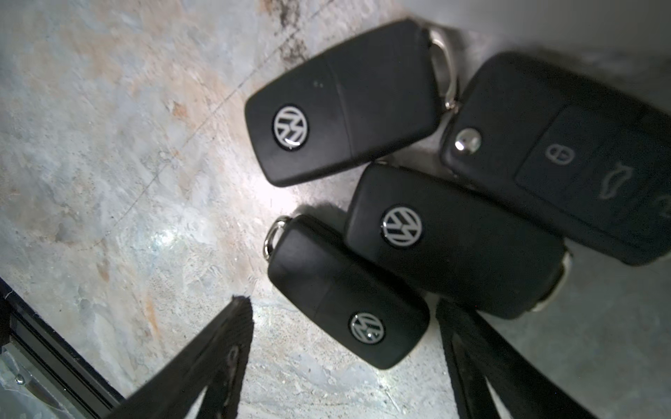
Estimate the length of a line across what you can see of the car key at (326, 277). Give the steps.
Actual span ≈ 6.1 cm
Endpoints: (278, 241), (415, 345)
Span in the image = √((415 - 278)² + (345 - 241)²) = 172 px
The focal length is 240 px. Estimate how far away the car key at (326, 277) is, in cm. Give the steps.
Distance = focal length · actual span / span in the image = 240 · 6.1 / 172 = 8.5 cm
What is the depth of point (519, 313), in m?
0.074
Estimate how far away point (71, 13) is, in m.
0.119
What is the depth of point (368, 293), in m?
0.084
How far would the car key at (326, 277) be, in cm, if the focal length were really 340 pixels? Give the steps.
Distance = focal length · actual span / span in the image = 340 · 6.1 / 172 = 12.1 cm
